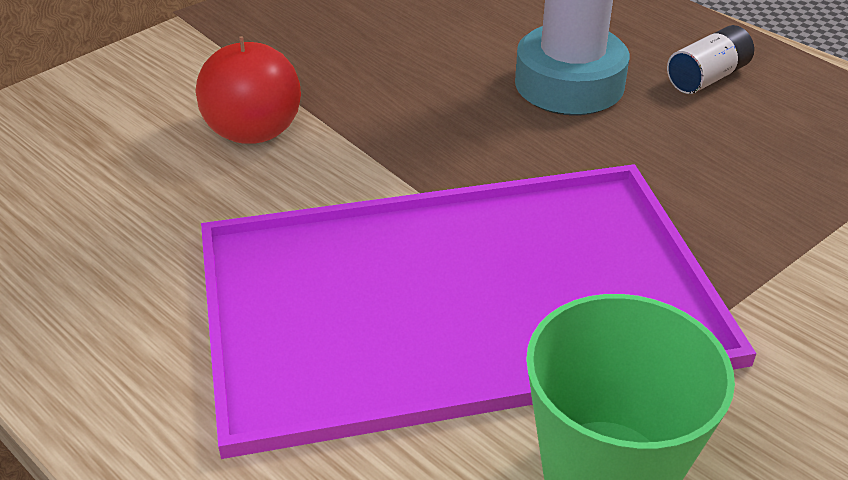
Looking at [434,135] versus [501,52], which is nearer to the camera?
[434,135]

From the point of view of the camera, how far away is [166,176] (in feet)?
2.138

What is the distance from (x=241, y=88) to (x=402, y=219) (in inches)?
5.37

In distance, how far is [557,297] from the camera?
560 millimetres

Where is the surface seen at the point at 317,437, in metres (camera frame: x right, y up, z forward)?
(-0.052, -0.097, 0.484)

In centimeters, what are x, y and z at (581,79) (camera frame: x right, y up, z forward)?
(11.0, 11.2, 68.4)

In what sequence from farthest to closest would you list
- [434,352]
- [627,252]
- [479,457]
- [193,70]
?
[193,70], [627,252], [434,352], [479,457]

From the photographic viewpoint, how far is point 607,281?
57.1 centimetres

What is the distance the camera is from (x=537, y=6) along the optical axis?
832 mm

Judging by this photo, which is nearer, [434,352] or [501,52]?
[434,352]

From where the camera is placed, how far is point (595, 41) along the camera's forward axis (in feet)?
2.249

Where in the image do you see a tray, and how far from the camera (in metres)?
(425, 301), 0.558 metres

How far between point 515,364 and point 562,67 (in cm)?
25.6

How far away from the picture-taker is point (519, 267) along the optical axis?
1.901 ft

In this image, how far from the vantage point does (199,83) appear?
0.650 meters

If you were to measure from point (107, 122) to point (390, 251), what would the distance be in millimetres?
250

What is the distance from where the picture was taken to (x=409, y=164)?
662 millimetres

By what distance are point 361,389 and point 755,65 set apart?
437mm
